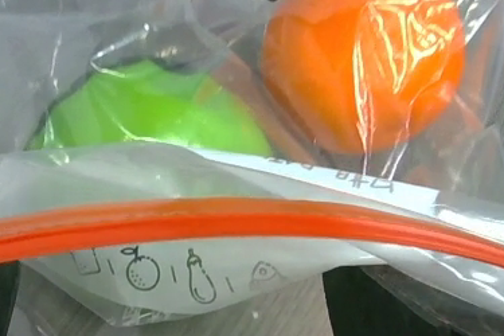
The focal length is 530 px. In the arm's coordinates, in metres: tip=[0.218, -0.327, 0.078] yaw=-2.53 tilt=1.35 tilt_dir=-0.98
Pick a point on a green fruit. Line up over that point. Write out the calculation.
Green fruit: at (140, 101)
Spot straight below the gripper: (169, 247)
Offset right in the picture ≈ -0.010 m
Offset up in the picture ≈ 0.046 m
Picture right, in the arm's axes = (cos(yaw), sin(yaw)) = (cos(-2.53), sin(-2.53)) = (-0.819, -0.574)
Picture up, in the arm's axes = (-sin(yaw), cos(yaw)) = (0.574, -0.819)
Move = offset right × picture right + offset up × picture up = -0.010 × (-0.819, -0.574) + 0.046 × (0.574, -0.819) = (0.035, -0.032) m
Target = tip + move = (0.218, -0.327) + (0.035, -0.032) = (0.253, -0.359) m
Length of the move = √(0.035² + (-0.032)²) = 0.047 m
Lined up before the move (within 0.02 m)? 0.047 ≥ 0.02, so no
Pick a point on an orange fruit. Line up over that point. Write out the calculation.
Orange fruit: at (363, 40)
Spot straight below the gripper: (169, 247)
Offset right in the picture ≈ 0.069 m
Offset up in the picture ≈ 0.079 m
Picture right, in the arm's axes = (cos(yaw), sin(yaw)) = (cos(-2.53), sin(-2.53)) = (-0.819, -0.574)
Picture up, in the arm's axes = (-sin(yaw), cos(yaw)) = (0.574, -0.819)
Move = offset right × picture right + offset up × picture up = 0.069 × (-0.819, -0.574) + 0.079 × (0.574, -0.819) = (-0.011, -0.104) m
Target = tip + move = (0.218, -0.327) + (-0.011, -0.104) = (0.207, -0.431) m
Length of the move = √((-0.011)² + (-0.104)²) = 0.105 m
Lined up before the move (within 0.02 m)? 0.105 ≥ 0.02, so no
